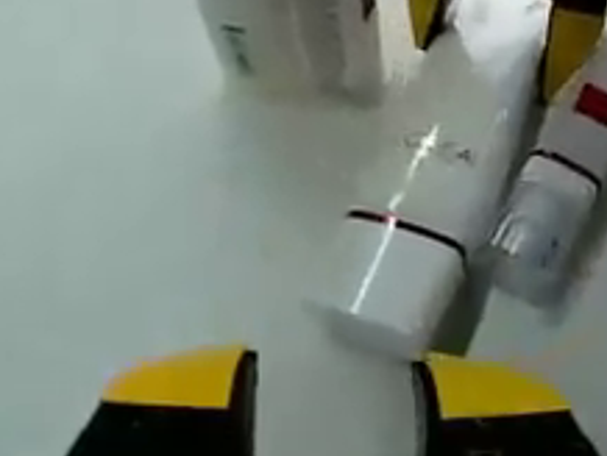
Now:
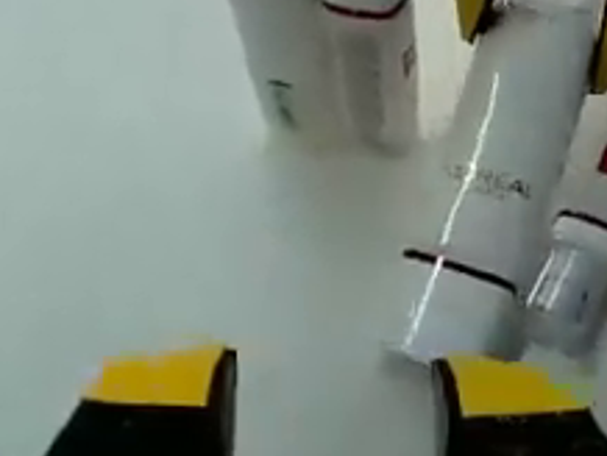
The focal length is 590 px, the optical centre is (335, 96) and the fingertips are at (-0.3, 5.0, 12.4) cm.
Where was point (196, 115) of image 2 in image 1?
[150, 71]
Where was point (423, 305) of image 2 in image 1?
[373, 269]
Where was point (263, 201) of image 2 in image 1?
[217, 153]
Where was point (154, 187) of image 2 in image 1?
[109, 145]
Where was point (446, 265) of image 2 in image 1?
[399, 226]
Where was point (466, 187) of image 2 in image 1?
[421, 155]
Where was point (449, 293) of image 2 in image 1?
[400, 256]
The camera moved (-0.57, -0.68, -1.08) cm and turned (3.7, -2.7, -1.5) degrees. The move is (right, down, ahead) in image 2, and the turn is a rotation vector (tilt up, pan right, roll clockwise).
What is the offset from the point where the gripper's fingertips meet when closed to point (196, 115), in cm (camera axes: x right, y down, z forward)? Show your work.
Same point in image 1: (150, 71)
Lens distortion: too large to triangulate
Estimated depth ≈ 29.5 cm
Right of the camera ≈ -7.1 cm
Down from the camera ≈ 1.0 cm
From the fingertips = (right, down, depth) − fingertips = (-7.1, 1.0, 29.5) − (-0.3, 5.0, 12.4) = (-6.8, -4.0, 17.1) cm
If I closed now, would that point be between the fingertips? no
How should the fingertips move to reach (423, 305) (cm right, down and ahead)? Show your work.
Same point in image 1: (373, 269)
Lens distortion: too large to triangulate
Estimated depth ≈ 17.9 cm
Right of the camera ≈ 2.8 cm
Down from the camera ≈ 6.7 cm
From the fingertips = (right, down, depth) − fingertips = (2.8, 6.7, 17.9) − (-0.3, 5.0, 12.4) = (3.1, 1.7, 5.5) cm
If I closed now, would that point be between the fingertips? no
